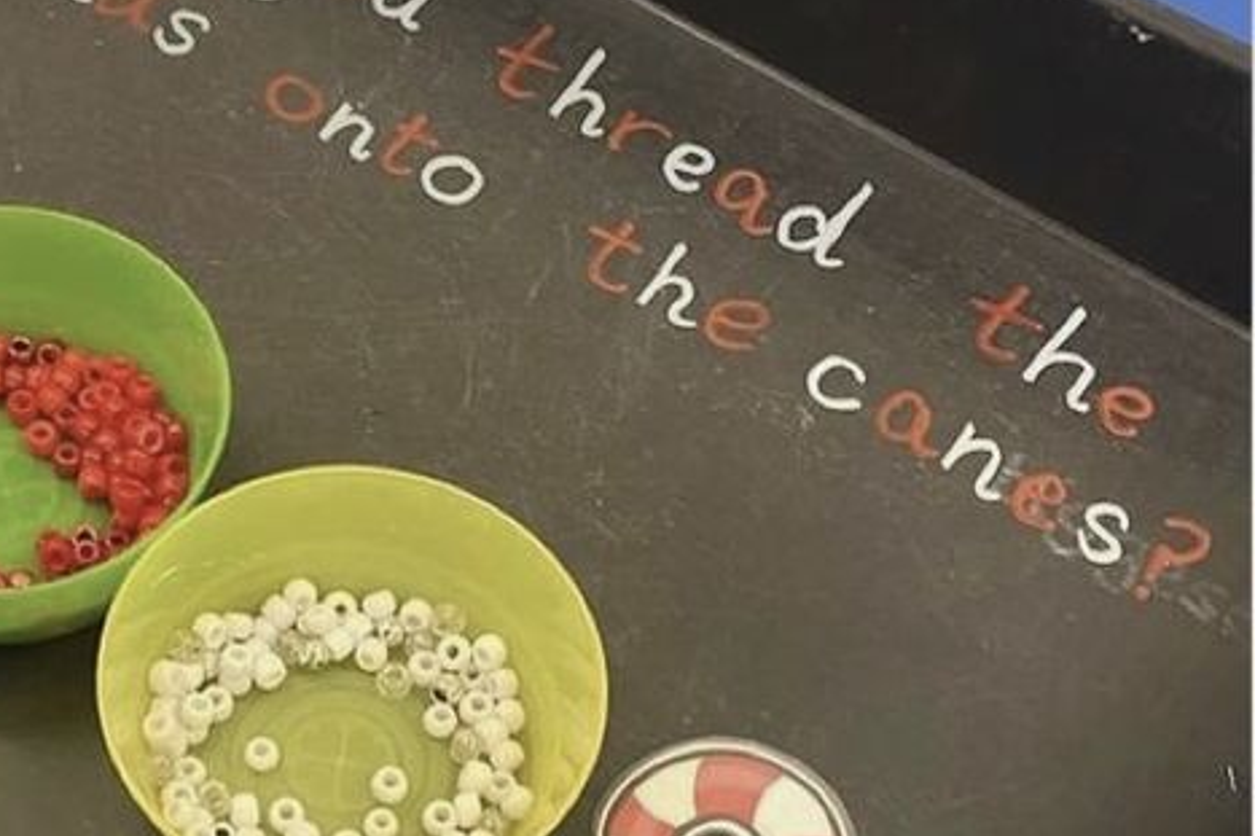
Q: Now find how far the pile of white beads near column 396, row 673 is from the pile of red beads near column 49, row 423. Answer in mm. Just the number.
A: 110
